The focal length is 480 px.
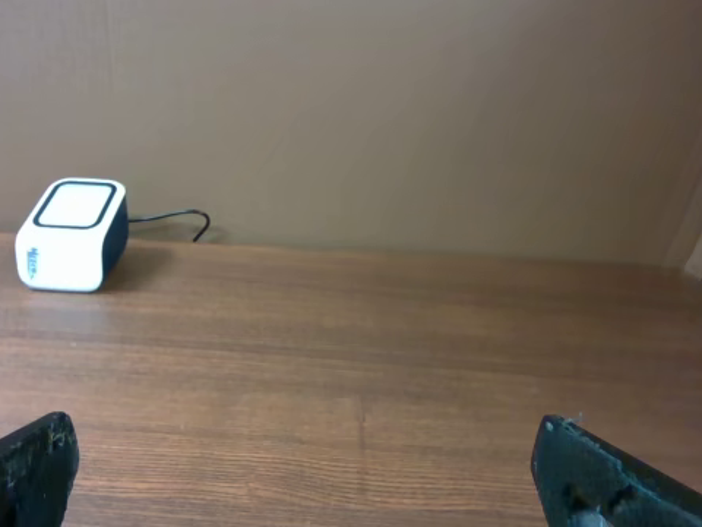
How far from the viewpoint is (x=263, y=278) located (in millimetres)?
543

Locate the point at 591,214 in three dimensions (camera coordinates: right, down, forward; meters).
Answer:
(0.314, -0.064, 0.654)

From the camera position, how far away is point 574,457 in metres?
0.09

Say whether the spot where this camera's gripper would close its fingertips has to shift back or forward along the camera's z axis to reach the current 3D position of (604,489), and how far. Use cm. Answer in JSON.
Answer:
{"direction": "back", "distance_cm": 1.8}

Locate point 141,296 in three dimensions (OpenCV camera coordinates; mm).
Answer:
(-220, 35, 477)

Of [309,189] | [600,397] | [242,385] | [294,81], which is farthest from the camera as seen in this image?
[309,189]

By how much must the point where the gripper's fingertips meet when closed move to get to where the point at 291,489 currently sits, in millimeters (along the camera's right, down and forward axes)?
(-28, 107, 200)

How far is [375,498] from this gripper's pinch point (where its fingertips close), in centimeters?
23.4

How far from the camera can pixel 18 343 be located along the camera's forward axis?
0.39 meters

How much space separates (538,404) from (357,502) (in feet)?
0.60

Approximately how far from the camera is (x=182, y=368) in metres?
0.39

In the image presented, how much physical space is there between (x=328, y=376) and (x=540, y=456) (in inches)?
12.31

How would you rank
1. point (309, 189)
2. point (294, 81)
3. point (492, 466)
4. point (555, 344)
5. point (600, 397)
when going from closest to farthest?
point (492, 466)
point (600, 397)
point (555, 344)
point (294, 81)
point (309, 189)

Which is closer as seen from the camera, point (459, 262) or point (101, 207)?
point (101, 207)

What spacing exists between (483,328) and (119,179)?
470mm

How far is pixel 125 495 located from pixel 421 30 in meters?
0.53

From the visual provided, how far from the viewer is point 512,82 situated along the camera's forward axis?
573 mm

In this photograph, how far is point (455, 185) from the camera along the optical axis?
0.62 m

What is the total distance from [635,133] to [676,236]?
16.5 centimetres

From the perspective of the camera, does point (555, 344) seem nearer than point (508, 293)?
Yes

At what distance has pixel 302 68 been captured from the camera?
0.54m

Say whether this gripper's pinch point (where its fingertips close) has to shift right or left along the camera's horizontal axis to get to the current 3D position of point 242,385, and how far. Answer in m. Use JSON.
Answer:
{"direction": "left", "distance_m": 0.079}

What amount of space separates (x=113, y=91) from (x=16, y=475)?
568 mm

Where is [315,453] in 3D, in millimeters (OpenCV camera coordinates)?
(-25, 130, 324)

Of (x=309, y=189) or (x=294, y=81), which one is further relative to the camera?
(x=309, y=189)

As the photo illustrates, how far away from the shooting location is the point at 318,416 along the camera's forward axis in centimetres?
35.4

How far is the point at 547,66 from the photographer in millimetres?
570
